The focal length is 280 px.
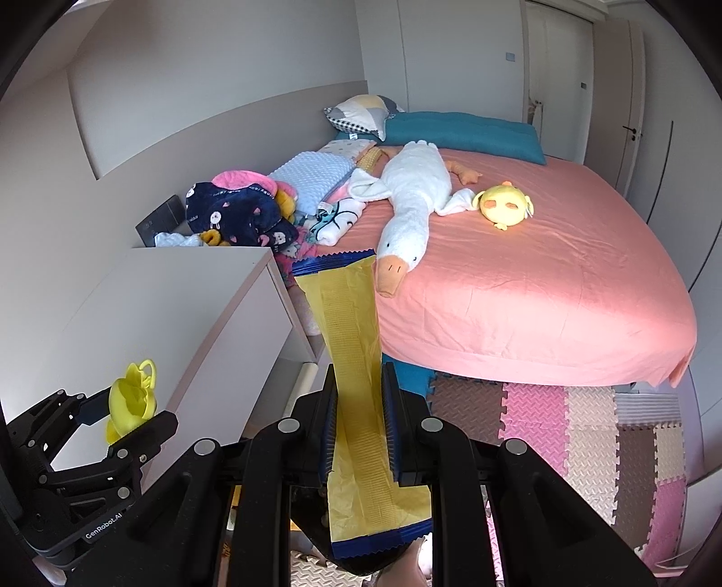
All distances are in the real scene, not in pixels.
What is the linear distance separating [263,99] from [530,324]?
1350 mm

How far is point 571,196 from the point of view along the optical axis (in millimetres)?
1044

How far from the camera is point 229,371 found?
1.139 ft

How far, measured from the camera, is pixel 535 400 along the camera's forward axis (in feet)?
2.863

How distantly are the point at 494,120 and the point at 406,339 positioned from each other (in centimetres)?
166.8

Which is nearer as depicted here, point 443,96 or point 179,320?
point 179,320

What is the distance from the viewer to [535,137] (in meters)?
1.379

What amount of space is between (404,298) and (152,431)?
717 mm

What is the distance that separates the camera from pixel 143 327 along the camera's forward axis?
1.056ft

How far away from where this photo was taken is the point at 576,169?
1344 mm

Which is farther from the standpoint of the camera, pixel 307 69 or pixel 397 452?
pixel 307 69

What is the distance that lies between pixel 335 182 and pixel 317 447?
1.011m

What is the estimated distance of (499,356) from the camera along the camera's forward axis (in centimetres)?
83.2

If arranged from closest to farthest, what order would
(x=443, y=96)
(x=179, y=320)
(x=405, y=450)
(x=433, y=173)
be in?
(x=405, y=450), (x=179, y=320), (x=433, y=173), (x=443, y=96)

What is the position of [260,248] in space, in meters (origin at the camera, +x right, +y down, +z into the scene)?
(-0.161, -0.087, 0.413)

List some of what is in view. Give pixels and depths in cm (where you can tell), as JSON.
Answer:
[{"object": "pink sheet", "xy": [564, 294], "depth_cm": 65.6}, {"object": "long yellow wrapper", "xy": [348, 316], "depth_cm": 11.9}, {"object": "yellow chick plush", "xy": [506, 206], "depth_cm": 83.2}, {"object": "white goose plush", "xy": [415, 199], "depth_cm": 85.0}, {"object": "frog case", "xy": [129, 393]}]

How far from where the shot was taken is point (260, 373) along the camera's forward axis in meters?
0.426

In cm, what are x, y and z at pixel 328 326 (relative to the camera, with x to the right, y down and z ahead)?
(-1.4, 1.0, 11.7)
